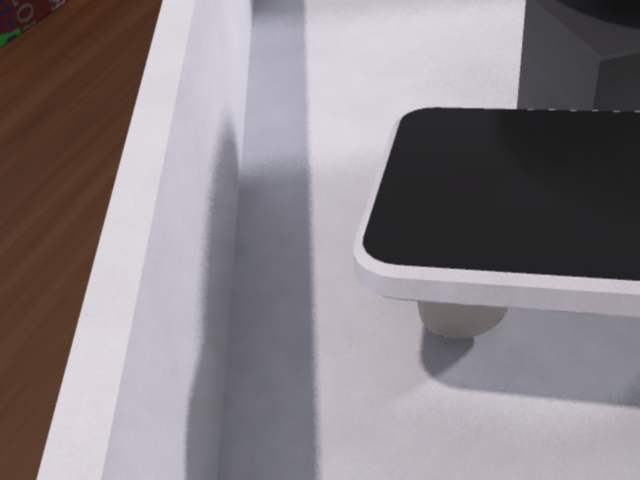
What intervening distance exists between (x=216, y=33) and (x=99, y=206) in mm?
71

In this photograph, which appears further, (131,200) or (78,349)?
(131,200)

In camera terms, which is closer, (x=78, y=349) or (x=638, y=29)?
(x=78, y=349)

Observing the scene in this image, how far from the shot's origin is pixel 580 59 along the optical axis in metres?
0.239

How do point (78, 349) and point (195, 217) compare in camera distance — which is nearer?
point (78, 349)

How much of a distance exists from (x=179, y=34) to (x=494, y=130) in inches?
3.08

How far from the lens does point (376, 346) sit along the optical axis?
21.5cm

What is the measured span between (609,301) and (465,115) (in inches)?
2.91

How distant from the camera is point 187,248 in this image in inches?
6.90

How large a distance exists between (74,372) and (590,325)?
140 mm

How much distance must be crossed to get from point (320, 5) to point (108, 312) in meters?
0.265

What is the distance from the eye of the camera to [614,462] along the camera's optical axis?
0.184 metres

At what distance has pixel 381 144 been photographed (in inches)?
11.14

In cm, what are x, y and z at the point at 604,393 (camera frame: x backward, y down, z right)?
(-19.8, 3.6, 6.7)

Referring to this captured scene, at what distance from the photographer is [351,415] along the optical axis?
0.654ft

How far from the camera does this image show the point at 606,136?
0.197 metres

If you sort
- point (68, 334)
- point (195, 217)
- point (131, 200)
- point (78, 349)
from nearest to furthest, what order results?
1. point (78, 349)
2. point (131, 200)
3. point (195, 217)
4. point (68, 334)

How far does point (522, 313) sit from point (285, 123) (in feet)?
0.387

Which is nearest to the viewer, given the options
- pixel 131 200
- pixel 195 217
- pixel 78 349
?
pixel 78 349

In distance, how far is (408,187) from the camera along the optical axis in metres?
0.185

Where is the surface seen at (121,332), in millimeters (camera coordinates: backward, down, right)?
(-125, 14, -29)

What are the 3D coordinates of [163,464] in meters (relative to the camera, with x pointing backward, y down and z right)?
(-0.140, 0.037, -0.026)

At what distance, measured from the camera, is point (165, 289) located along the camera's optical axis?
151mm
